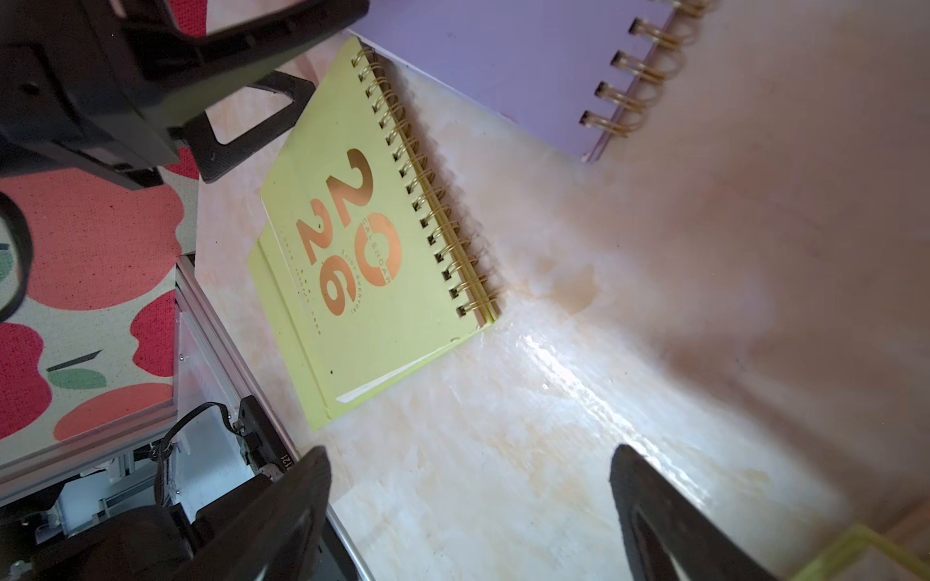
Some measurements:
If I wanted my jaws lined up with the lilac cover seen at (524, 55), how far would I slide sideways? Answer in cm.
right: 1.9
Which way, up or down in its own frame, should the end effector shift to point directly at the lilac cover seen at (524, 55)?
up
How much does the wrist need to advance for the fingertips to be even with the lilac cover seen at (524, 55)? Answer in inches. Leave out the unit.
2.8
